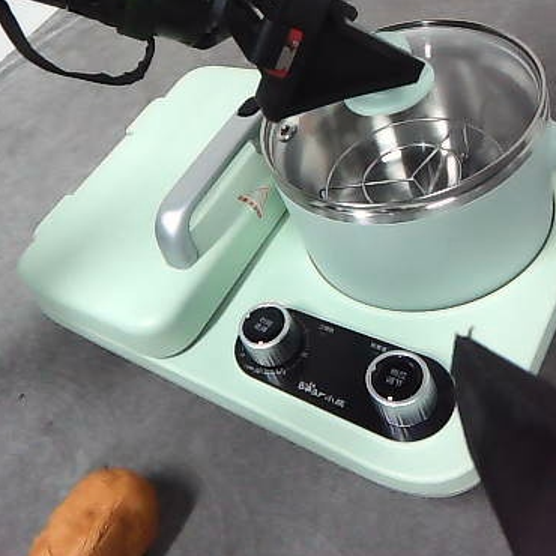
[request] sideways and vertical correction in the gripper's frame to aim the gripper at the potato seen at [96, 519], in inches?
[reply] To center the potato seen at [96, 519] on the tool axis, the gripper moves 3 in to the left and 9 in down.
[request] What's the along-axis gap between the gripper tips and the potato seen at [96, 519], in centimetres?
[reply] Roughly 19 cm.
